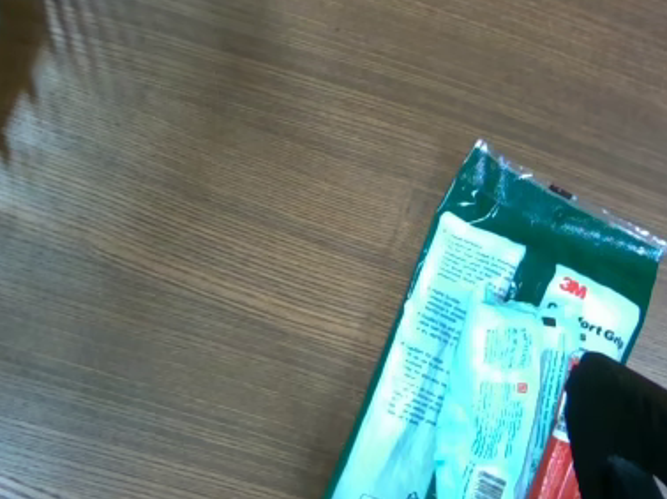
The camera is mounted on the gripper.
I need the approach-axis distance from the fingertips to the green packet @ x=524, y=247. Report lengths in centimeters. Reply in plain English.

Projected onto the approach axis, the distance from the fingertips to the green packet @ x=524, y=247 comes to 20.5 cm.

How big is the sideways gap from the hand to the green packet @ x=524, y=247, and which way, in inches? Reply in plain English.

In the left-right direction, the green packet @ x=524, y=247 is displaced from the claw by 5.7 in right.

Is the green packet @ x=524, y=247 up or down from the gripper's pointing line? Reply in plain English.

In the gripper frame, pointing straight at the green packet @ x=524, y=247 requires the gripper to move down.

